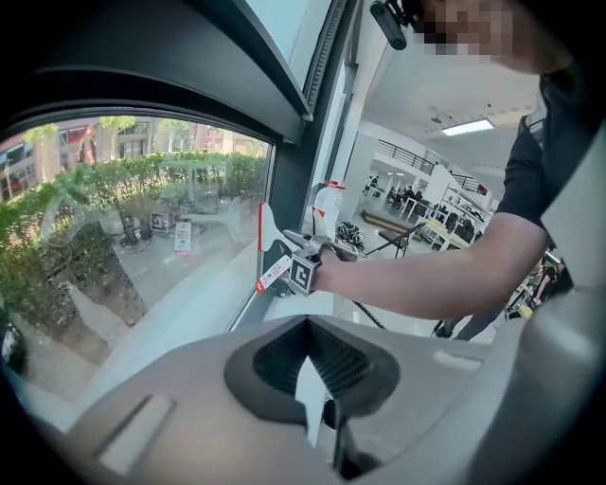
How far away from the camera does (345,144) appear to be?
2.471 metres

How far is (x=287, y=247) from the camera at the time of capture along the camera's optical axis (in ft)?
1.164

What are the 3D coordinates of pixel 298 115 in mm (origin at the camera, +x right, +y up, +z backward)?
(-12, 294, -260)

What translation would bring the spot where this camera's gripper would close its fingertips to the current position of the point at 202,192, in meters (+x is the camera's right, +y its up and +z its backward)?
(-0.206, 0.153, -0.124)

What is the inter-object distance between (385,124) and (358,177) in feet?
6.259

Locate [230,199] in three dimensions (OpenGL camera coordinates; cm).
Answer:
(-18.3, 11.1, -32.4)

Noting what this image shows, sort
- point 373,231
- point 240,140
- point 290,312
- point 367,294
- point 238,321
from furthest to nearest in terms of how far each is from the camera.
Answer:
point 373,231
point 290,312
point 238,321
point 240,140
point 367,294

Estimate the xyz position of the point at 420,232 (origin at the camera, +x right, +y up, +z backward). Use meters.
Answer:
(3.429, 0.333, -3.498)

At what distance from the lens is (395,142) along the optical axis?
3.152m

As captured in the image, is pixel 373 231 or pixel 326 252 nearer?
pixel 326 252

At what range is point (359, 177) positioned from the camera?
2673mm

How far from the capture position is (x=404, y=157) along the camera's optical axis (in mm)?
3451

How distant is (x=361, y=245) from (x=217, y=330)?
2.080 m

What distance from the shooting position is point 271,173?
15.92 inches

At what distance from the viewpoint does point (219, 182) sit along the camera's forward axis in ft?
0.873

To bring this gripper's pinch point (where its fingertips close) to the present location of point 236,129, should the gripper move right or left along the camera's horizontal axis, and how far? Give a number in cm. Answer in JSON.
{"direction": "left", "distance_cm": 13.1}

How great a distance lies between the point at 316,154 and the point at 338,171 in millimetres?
2781

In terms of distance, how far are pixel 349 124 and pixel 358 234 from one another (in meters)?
2.219

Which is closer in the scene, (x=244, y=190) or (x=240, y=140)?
(x=240, y=140)

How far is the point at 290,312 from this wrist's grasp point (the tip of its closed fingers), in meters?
0.566

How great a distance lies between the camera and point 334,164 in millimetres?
2707

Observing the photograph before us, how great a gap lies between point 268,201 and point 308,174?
15.4 centimetres

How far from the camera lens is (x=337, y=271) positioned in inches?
9.49

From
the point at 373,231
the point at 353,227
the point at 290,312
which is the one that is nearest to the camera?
the point at 290,312

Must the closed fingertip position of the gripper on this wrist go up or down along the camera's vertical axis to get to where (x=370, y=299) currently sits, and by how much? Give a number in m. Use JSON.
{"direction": "down", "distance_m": 0.036}

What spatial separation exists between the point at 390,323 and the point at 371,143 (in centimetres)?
302.4

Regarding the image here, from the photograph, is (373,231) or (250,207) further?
(373,231)
